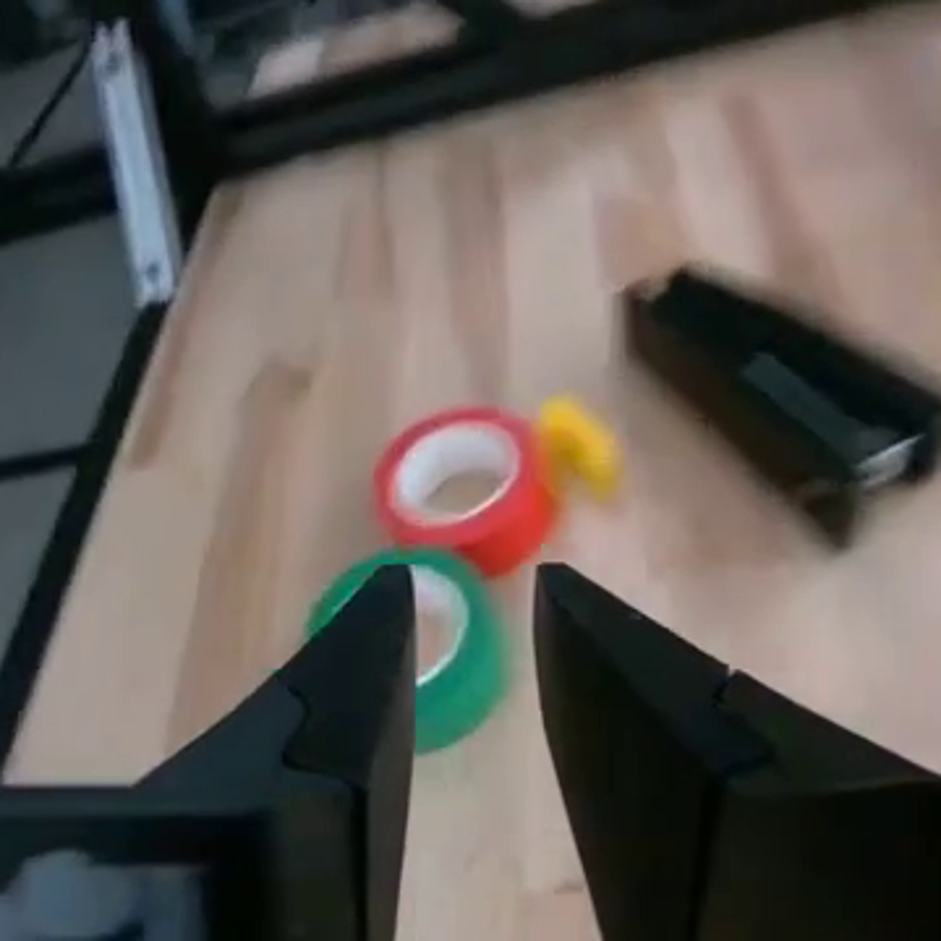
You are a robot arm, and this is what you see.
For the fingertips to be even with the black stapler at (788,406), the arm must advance 16.2 centimeters.
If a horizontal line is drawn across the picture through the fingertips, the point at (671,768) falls below it.
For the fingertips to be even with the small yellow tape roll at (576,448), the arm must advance 18.8 centimeters.
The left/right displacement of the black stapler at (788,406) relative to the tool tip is 10.8 centimeters right.
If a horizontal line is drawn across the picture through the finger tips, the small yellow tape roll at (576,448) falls above it.
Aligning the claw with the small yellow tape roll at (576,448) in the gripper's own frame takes 4.8 centimeters right and 4.3 centimeters down.
